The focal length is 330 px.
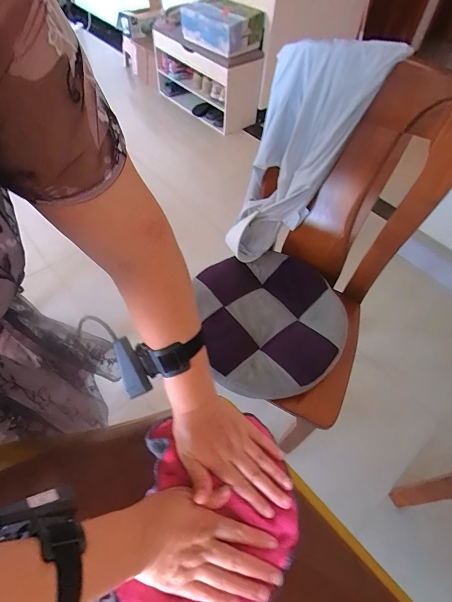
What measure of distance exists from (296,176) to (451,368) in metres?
0.968

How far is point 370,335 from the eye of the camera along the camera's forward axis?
123.8 cm

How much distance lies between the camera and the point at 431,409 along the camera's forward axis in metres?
1.182

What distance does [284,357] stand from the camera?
31.76 inches

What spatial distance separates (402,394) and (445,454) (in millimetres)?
220

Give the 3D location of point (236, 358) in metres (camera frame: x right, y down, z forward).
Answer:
(0.024, 0.140, 0.795)

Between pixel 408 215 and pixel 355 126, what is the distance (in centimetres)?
25.6

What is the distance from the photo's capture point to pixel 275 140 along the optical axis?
0.837 m

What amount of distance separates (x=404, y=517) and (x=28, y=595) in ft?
3.978

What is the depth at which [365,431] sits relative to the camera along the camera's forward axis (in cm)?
109.0

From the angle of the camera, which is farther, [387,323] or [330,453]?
[387,323]

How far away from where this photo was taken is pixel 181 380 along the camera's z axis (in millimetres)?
380

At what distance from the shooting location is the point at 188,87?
7.602 feet

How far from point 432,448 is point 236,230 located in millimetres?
970

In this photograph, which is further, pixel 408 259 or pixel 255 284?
pixel 408 259

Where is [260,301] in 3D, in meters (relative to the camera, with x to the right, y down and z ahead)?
(0.095, 0.001, 0.902)

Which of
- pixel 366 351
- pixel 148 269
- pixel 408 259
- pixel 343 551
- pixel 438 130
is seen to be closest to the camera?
pixel 148 269

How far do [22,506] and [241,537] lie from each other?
0.220 m

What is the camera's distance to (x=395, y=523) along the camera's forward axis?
1.066 m

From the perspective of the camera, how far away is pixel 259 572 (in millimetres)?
337

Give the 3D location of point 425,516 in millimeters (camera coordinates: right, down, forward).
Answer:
(634, 686, 1047)

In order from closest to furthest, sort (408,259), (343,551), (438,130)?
(343,551)
(438,130)
(408,259)
